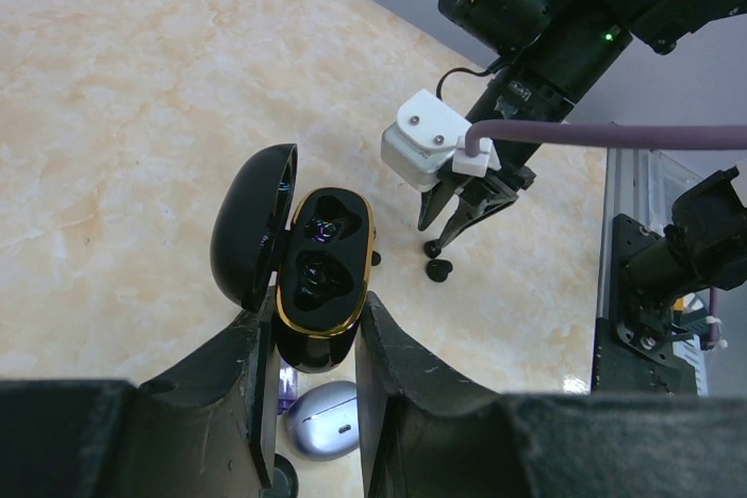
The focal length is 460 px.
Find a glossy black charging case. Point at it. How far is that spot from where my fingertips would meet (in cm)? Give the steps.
Where the fingertips would meet: pixel (316, 302), depth ≈ 14.9 cm
Glossy black charging case: pixel (316, 253), depth ≈ 11.9 cm
Ahead = object depth - fingertip depth = 11.9 - 14.9 = -3.0 cm
Right of the fingertips ≈ 0.0 cm
Down from the fingertips ≈ -1.6 cm
Total distance = sqrt(ahead^2 + right^2 + down^2) = sqrt((-3.0)^2 + 0.0^2 + (-1.6)^2) = 3.4 cm
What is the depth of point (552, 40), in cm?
29.5
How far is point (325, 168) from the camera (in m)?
0.465
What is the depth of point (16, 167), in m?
0.357
